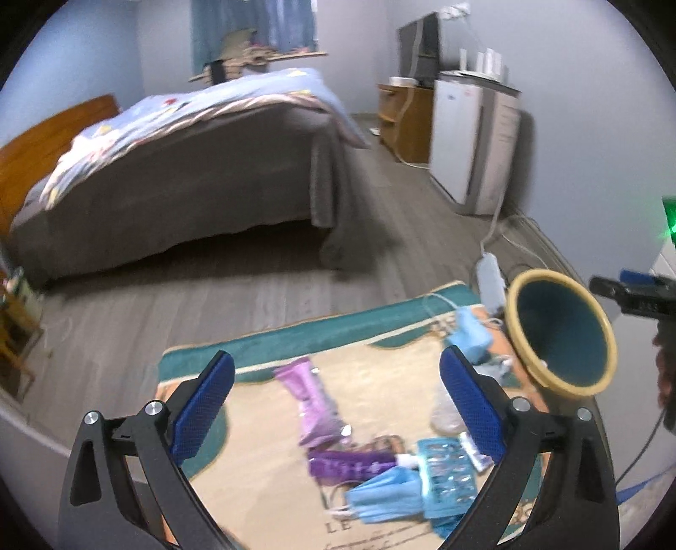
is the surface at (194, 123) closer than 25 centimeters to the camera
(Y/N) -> N
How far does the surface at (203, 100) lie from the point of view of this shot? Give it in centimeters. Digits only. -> 57.9
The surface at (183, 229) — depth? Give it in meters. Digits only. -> 0.723
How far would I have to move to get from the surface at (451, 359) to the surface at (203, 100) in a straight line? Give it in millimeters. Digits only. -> 882
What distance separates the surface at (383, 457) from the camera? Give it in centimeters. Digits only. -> 21.8
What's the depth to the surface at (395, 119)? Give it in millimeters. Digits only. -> 1325
